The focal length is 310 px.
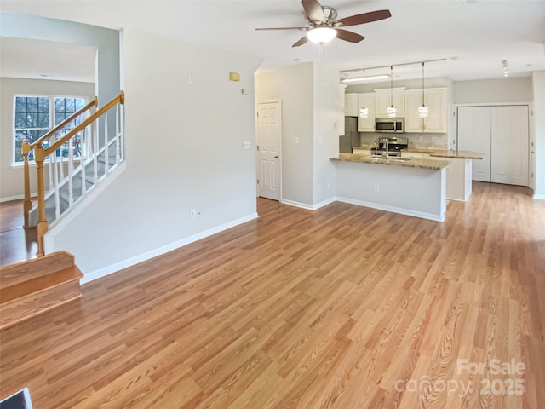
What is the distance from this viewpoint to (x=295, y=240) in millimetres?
4441

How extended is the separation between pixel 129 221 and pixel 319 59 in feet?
12.8

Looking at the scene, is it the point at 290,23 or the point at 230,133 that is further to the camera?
the point at 230,133

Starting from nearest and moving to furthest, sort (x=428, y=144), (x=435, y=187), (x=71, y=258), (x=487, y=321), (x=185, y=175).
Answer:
(x=487, y=321) → (x=71, y=258) → (x=185, y=175) → (x=435, y=187) → (x=428, y=144)

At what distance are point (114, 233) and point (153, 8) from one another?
233cm

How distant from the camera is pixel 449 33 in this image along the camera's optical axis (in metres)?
3.74

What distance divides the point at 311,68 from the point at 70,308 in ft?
16.4

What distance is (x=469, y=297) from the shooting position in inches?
114

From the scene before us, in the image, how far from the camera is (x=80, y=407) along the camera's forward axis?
1.80m

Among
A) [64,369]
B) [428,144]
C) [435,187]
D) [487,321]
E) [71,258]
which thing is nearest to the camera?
[64,369]

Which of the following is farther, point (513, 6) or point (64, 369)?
point (513, 6)

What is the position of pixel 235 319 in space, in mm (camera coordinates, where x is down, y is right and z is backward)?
(964, -312, -2639)

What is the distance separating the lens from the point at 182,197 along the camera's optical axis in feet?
13.9

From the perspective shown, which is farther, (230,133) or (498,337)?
(230,133)

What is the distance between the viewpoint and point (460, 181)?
645 centimetres

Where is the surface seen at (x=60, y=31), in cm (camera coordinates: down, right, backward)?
(-209, -257, -380)

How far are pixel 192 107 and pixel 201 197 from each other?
1225mm

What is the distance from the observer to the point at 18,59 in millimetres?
4902

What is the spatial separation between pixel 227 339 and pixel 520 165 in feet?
28.6

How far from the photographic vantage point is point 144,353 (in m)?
2.25

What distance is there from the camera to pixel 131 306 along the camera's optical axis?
2.87 meters

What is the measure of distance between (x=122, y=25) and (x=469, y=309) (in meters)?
4.36

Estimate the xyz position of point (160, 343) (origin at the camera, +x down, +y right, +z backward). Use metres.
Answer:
(1.04, -0.84, -2.35)
